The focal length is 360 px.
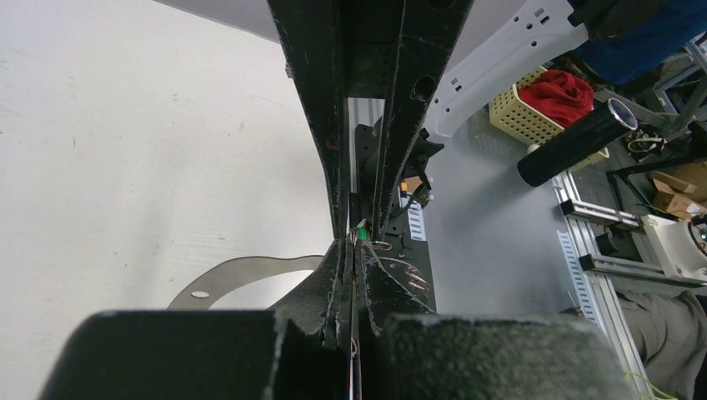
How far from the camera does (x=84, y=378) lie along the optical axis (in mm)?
30

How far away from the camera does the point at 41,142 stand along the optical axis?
15.69 inches

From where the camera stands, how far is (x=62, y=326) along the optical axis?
334 millimetres

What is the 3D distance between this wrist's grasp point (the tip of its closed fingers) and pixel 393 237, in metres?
0.405

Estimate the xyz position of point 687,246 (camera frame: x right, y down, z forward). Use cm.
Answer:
(73.9, 9.7, 80.3)

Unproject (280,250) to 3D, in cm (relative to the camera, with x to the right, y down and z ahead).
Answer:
(-10.0, 6.1, 46.3)

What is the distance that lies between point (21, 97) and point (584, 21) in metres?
0.612

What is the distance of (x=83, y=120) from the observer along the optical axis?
43.0cm

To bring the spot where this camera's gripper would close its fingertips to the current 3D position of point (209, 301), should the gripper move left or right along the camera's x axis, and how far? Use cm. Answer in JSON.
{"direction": "left", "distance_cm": 16.4}

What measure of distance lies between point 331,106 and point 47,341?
368 millimetres

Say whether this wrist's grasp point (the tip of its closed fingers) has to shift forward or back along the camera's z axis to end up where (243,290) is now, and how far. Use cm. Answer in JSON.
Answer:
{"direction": "forward", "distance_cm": 27.2}

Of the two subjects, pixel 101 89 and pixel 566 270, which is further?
pixel 566 270

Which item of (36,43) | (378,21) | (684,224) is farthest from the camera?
(684,224)

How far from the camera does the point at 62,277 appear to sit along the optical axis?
0.351m

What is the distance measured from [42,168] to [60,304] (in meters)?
0.153

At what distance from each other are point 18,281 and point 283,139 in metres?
0.340

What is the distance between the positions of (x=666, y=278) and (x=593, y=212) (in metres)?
0.235

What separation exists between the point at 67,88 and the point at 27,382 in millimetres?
330

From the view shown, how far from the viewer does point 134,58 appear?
498mm

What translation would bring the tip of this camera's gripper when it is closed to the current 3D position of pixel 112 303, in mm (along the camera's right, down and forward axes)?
(-246, 83, 210)

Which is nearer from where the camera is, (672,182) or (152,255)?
(152,255)

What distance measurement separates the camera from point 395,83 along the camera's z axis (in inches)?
5.27

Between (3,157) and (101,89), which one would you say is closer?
(3,157)

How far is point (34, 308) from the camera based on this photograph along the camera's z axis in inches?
13.06

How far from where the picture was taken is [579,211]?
0.773 metres

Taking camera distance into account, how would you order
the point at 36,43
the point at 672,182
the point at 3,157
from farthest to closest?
1. the point at 672,182
2. the point at 36,43
3. the point at 3,157

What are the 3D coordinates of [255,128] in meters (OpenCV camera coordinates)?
(-0.152, -0.109, 0.533)
